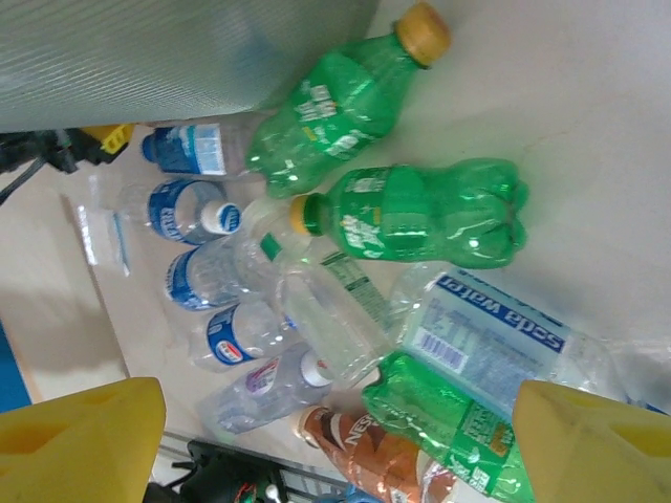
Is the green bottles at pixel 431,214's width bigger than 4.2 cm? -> yes
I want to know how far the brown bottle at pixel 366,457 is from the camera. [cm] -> 31.0 cm
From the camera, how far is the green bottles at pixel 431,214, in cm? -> 22.5 cm
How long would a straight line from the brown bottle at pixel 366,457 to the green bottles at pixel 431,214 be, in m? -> 0.198 m
